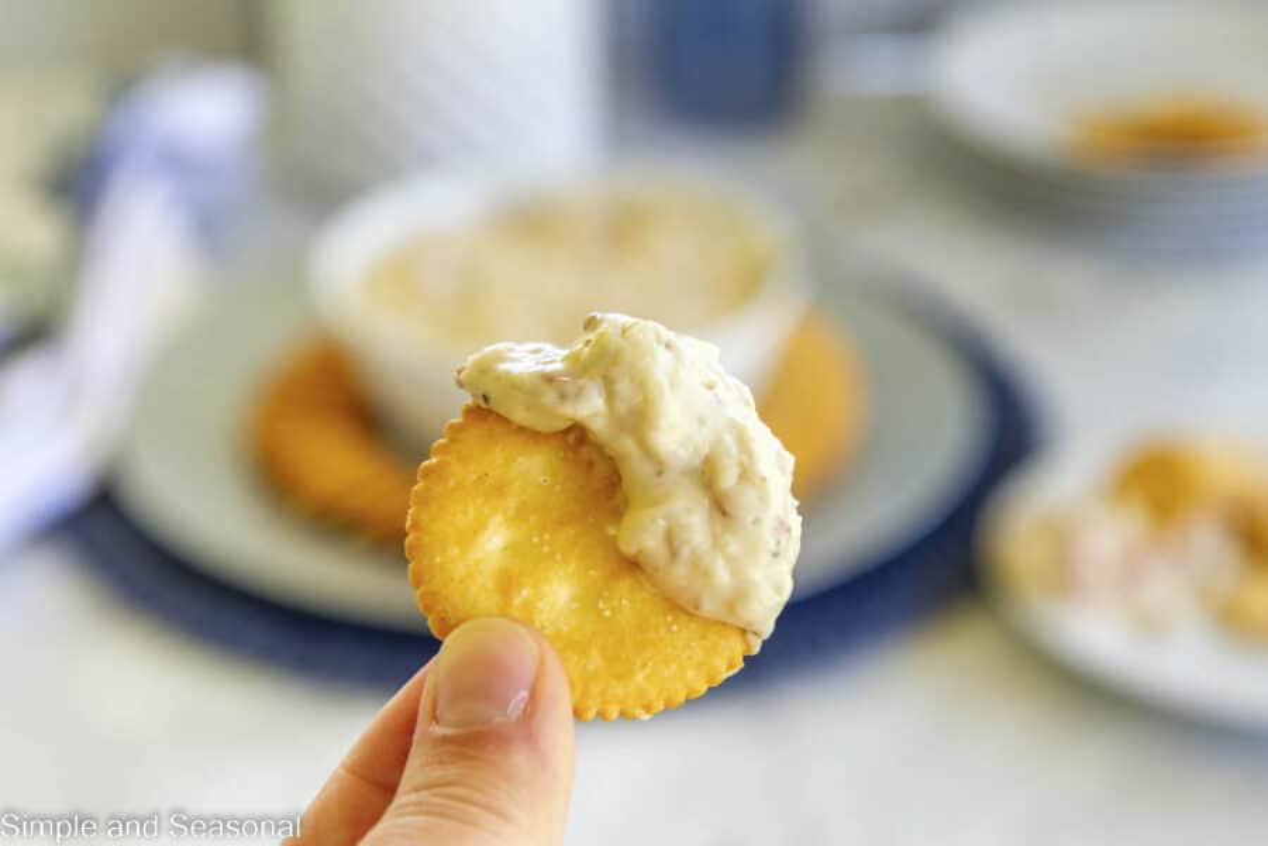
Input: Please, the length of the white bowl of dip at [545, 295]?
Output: 15.9 cm
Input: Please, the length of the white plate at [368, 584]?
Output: 27.3 cm
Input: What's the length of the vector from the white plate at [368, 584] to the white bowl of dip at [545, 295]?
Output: 12.0 cm
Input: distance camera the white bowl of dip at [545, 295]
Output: 81.5 cm
